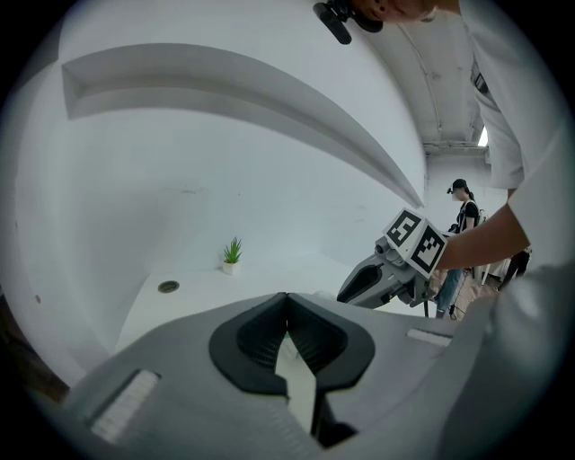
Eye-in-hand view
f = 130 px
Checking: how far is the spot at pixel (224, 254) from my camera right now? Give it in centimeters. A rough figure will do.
49cm.
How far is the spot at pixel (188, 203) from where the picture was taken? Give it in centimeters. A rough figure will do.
40cm.
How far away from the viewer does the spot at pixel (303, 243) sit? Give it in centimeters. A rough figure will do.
70cm.
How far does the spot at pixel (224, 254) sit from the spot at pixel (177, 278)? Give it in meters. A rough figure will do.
0.19m.
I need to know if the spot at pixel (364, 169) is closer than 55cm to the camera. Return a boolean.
False
